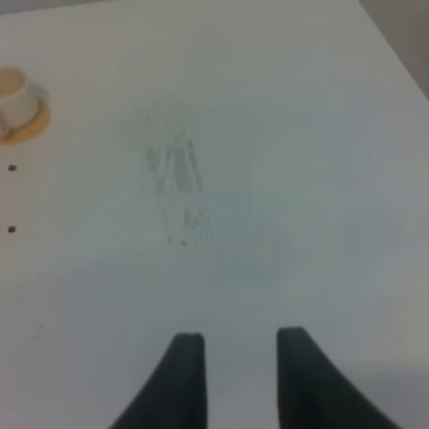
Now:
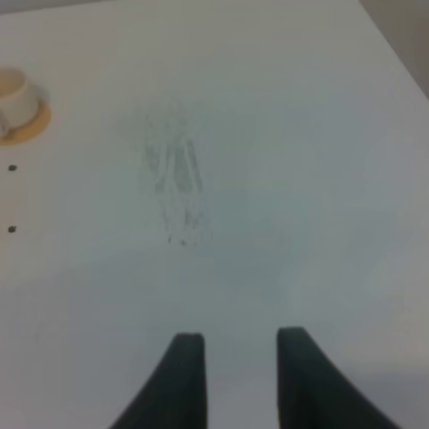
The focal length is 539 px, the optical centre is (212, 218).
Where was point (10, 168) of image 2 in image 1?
[10, 168]
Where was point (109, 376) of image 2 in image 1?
[108, 376]
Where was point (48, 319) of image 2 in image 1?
[48, 319]
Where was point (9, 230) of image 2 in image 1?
[9, 230]
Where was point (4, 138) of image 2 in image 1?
[4, 138]
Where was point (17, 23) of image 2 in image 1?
[17, 23]
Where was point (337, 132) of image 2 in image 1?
[336, 132]
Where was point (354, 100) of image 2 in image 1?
[354, 100]
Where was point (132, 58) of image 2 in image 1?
[132, 58]
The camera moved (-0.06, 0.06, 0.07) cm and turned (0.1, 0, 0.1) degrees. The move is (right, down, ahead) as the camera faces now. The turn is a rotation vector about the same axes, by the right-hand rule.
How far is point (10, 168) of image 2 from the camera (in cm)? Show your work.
Same point in image 1: (10, 168)
Lens distortion: small
With the camera's turn undone = (10, 168) rotated by (-0.1, 0, -0.1) degrees = (10, 169)
Shift in y = 169 - 168 = 1 px, too small to triangulate
Depth by eye ~ 43.7 cm
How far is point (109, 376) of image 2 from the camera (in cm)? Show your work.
Same point in image 1: (108, 376)
Lens distortion: small
With the camera's turn undone = (108, 376) rotated by (-0.1, 0, -0.1) degrees = (108, 377)
Shift in x = 108 - 109 = -1 px, too small to triangulate
Depth by eye ~ 31.8 cm
